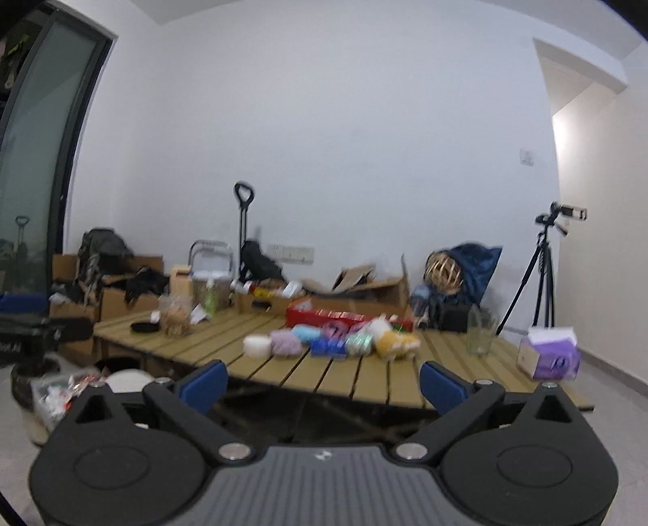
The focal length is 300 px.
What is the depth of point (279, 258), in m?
1.583
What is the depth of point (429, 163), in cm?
139.4
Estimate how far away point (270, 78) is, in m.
1.472
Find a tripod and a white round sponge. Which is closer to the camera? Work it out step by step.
Tripod: at (547, 219), depth ≈ 104.8 cm
White round sponge: at (257, 346), depth ≈ 58.7 cm
Compare the depths: 58.7 < 104.8
Answer: white round sponge
